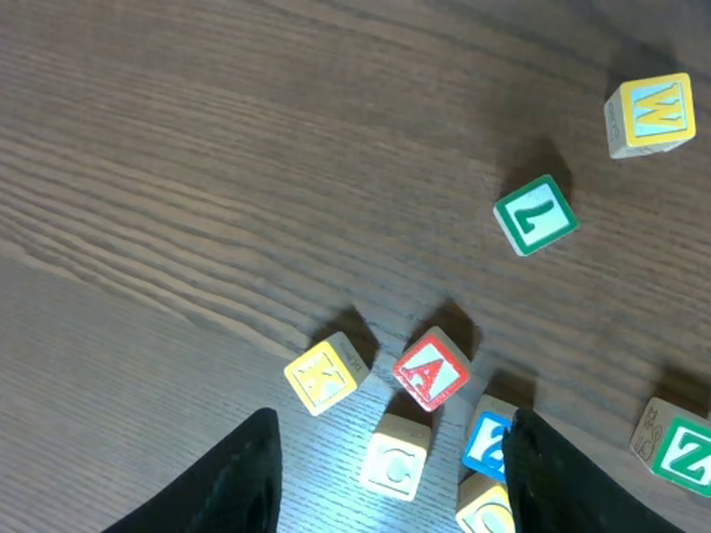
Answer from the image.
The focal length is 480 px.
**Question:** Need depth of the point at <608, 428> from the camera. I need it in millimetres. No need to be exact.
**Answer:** 246

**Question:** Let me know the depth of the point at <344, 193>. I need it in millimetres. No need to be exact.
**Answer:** 278

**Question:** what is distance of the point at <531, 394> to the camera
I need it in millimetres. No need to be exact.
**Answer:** 255

